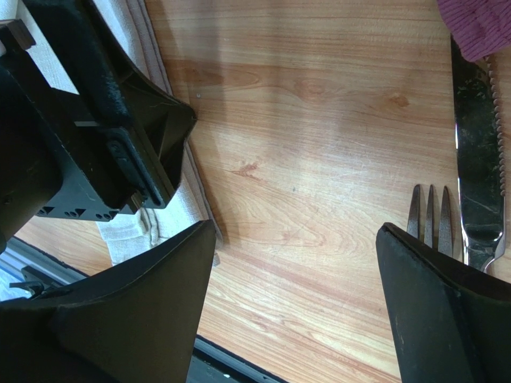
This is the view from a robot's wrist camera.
The along-axis distance from the fingertips to the cloth at (489,23) works out to 0.045 m.
The side offset from the fingertips to the knife blade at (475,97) works out to 0.079 m right.
The off-center distance of the cloth at (489,23) from the gripper centerline is 0.072 m right.
